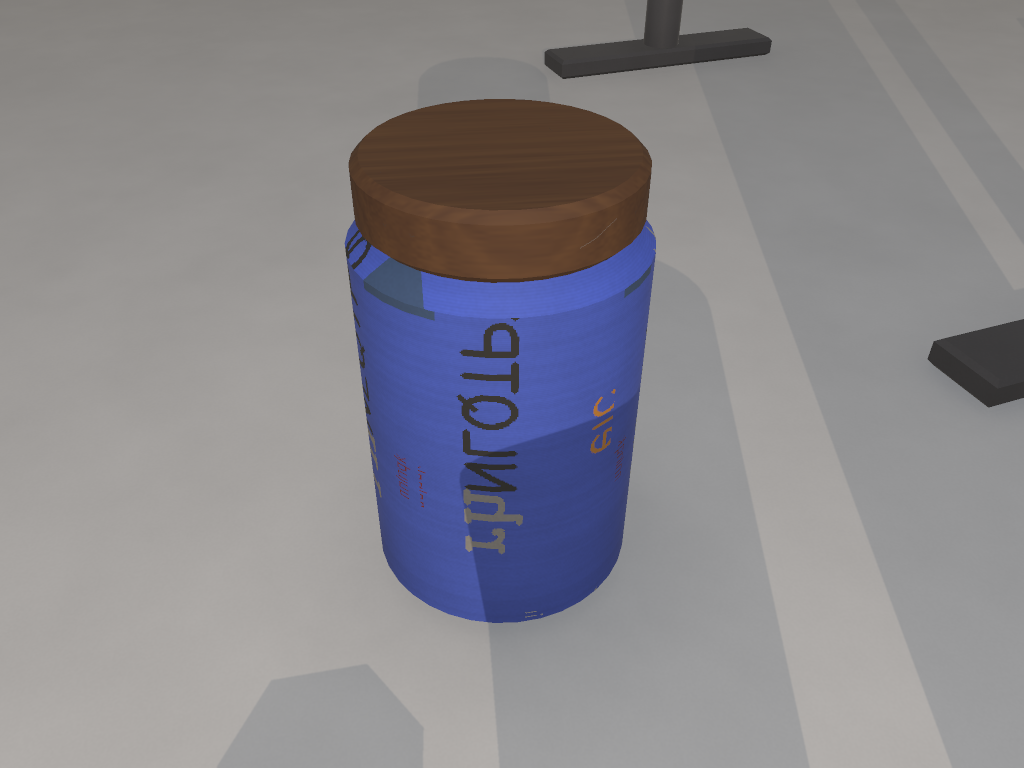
I'd like to know the width of the jar near (501, 346). Answer in mm. Answer: 63
What is the length of the jar near (501, 346) at its widest or tallest, whichever is longer? Answer in mm. Answer: 126
